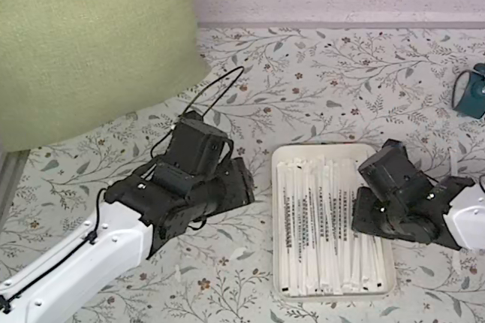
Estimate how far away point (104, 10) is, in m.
0.824
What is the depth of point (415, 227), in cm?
68.0
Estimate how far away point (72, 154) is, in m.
1.035
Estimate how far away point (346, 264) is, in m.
0.888
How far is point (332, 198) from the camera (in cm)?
96.2
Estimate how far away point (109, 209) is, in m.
0.578
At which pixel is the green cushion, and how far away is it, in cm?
(106, 28), 83.4 cm
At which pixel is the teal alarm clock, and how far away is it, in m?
(480, 86), 1.023 m
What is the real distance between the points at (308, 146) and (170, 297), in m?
0.352
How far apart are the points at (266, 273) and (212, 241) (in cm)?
10.7
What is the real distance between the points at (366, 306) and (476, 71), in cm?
47.3
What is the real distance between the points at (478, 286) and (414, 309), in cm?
11.1
